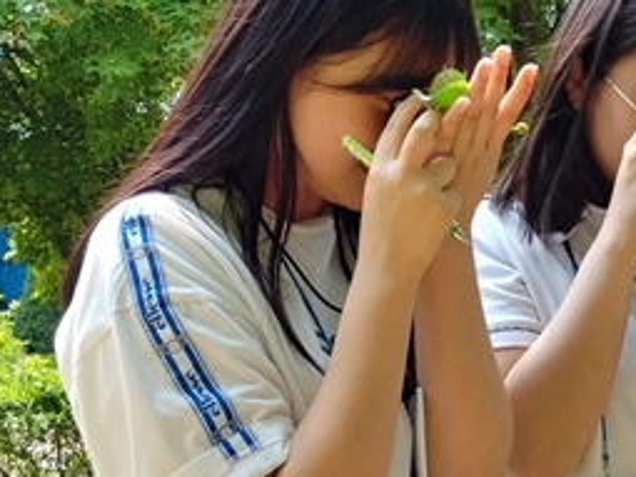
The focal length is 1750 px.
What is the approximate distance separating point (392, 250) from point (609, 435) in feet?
1.75

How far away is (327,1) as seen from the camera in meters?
1.57

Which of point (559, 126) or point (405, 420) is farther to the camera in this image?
point (559, 126)

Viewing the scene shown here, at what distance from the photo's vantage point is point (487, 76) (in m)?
1.46

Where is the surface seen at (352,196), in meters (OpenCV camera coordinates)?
(0.03, -0.04, 1.61)

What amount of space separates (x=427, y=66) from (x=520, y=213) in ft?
1.60

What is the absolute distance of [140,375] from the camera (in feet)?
4.63

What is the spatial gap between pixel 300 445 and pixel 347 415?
0.05 metres

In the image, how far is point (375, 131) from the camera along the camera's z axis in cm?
156

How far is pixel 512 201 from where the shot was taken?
2.04 metres

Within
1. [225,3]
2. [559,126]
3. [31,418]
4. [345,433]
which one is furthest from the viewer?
[31,418]

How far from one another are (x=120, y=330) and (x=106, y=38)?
21.1ft

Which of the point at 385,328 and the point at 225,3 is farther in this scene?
the point at 225,3

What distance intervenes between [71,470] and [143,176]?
8082 millimetres

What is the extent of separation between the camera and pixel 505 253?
2.01m

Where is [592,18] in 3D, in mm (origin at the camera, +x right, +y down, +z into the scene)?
(317, -254, 2004)

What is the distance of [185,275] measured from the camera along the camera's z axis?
1.46 meters

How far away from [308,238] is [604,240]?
0.36 m

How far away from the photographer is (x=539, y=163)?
80.3 inches

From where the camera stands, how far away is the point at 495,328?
192 cm

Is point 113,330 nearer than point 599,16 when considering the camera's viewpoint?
Yes

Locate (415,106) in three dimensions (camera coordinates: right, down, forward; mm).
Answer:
(81, -110, 1462)

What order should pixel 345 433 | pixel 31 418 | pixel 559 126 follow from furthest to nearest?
pixel 31 418 > pixel 559 126 > pixel 345 433
